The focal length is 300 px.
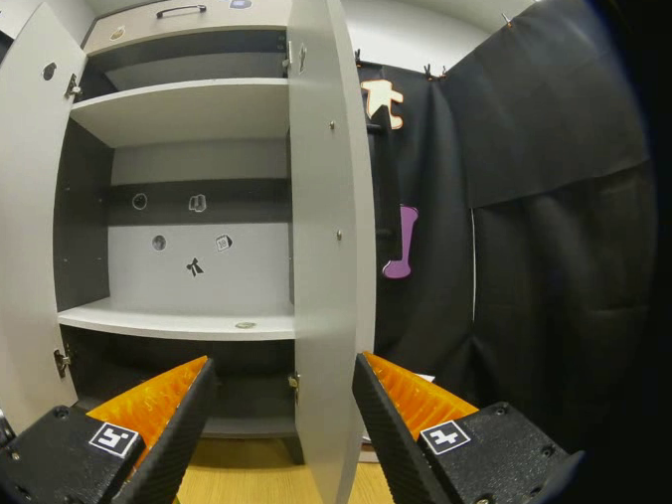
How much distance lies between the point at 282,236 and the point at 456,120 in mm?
927

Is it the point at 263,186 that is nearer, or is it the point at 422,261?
the point at 263,186

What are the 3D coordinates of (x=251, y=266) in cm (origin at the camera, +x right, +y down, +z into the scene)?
(-20.5, 4.1, 71.2)

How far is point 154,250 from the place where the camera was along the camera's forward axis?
65.8 centimetres

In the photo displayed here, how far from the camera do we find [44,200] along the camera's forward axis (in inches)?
12.95

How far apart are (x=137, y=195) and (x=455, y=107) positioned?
4.002 ft

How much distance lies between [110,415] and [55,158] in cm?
58.7

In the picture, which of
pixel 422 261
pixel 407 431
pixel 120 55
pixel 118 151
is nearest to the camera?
pixel 407 431

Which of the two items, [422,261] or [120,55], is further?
[422,261]

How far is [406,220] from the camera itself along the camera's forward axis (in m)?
1.018

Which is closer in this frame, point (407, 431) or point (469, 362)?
point (407, 431)

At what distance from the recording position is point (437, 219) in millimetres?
1034

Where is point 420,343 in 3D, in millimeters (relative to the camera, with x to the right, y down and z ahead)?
(333, 379, 1046)

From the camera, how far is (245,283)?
71.3 cm

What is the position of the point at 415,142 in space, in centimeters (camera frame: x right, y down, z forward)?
(31.0, -45.0, 101.2)

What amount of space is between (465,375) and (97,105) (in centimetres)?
156.5

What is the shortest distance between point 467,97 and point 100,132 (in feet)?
4.117

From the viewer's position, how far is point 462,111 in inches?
39.40

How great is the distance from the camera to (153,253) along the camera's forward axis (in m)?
0.658

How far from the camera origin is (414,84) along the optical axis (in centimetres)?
100.8

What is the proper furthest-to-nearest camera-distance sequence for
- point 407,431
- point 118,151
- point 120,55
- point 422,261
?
point 422,261
point 118,151
point 120,55
point 407,431

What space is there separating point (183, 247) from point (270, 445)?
0.568 meters

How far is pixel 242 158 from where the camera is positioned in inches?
27.25
